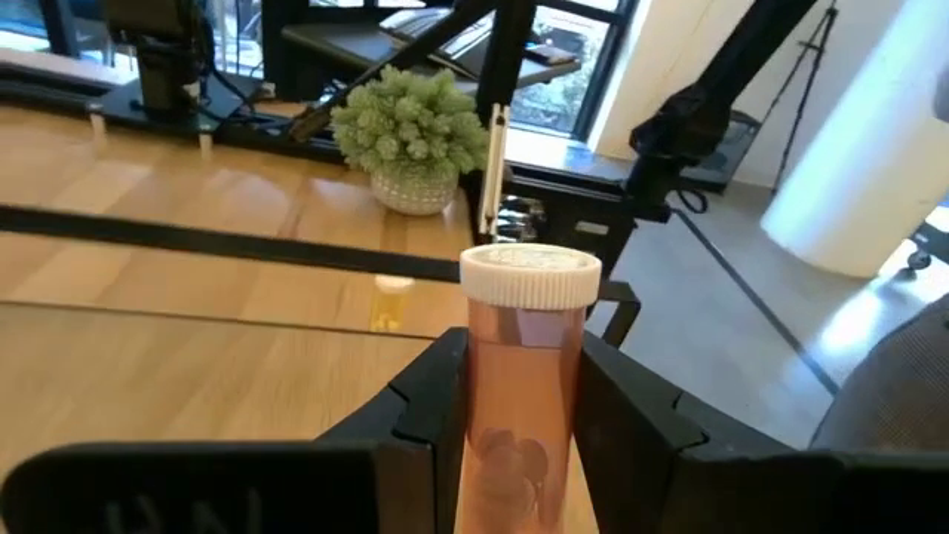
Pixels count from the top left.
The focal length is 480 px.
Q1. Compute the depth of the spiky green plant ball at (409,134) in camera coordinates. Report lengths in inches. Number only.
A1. 18.3

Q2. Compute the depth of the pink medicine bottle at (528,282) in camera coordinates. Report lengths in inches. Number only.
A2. 3.6

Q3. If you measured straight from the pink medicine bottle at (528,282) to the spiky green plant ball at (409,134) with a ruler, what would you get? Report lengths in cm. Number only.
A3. 40.5

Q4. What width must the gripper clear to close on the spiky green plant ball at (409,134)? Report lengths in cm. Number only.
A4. 10.6

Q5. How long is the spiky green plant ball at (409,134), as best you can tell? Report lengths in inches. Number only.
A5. 6.1

